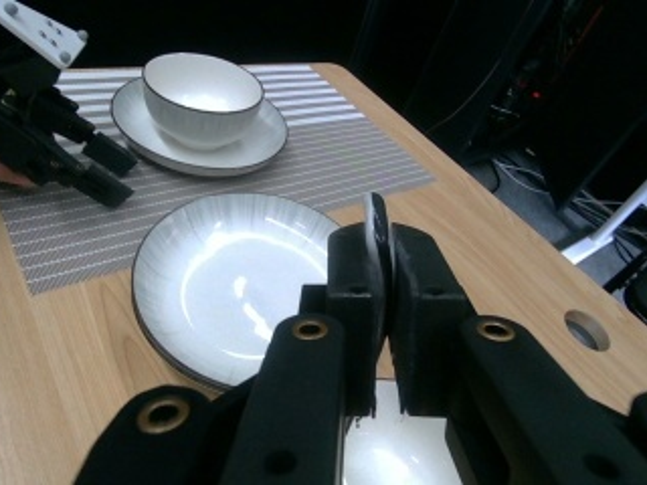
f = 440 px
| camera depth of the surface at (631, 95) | 141.1 cm |
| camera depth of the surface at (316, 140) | 55.0 cm |
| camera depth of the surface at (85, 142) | 37.9 cm |
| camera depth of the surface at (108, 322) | 30.8 cm |
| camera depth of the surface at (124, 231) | 36.7 cm |
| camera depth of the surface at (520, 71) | 179.1 cm |
